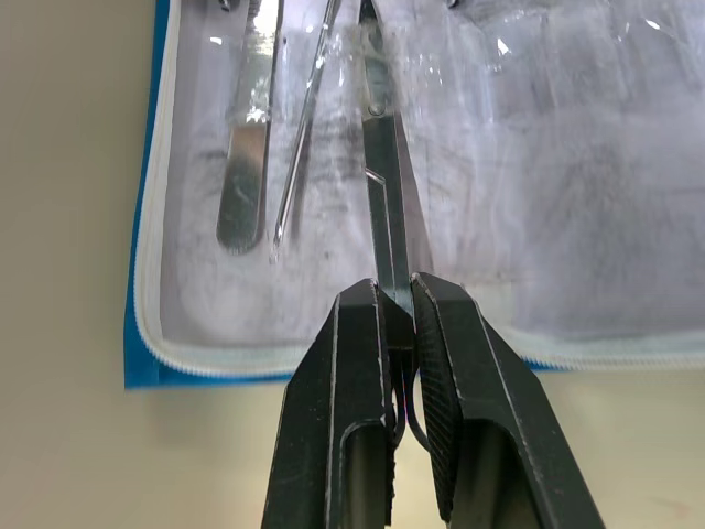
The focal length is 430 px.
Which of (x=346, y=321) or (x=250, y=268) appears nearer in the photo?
(x=346, y=321)

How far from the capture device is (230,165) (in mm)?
126

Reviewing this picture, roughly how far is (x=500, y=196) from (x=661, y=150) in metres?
0.04

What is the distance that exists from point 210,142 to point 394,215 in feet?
0.19

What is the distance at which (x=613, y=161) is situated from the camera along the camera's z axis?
0.12m

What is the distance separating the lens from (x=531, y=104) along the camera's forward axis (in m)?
0.12

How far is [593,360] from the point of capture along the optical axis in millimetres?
101

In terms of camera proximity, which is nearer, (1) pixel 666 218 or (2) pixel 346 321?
(2) pixel 346 321

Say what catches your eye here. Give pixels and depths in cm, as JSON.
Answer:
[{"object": "scissors", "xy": [380, 209], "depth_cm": 11.6}]

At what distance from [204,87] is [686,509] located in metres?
0.17

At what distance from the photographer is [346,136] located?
4.81 inches

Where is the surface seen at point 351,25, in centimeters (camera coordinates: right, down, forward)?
(0.0, -7.1, 13.1)

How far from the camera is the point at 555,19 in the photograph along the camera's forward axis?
0.12m

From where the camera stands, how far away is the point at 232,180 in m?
0.12

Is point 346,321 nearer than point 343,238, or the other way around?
point 346,321

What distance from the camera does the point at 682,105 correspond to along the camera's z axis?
0.12 meters

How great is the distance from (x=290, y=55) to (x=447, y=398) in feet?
0.36

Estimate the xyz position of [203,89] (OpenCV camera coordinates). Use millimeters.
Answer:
(-45, -52, 130)
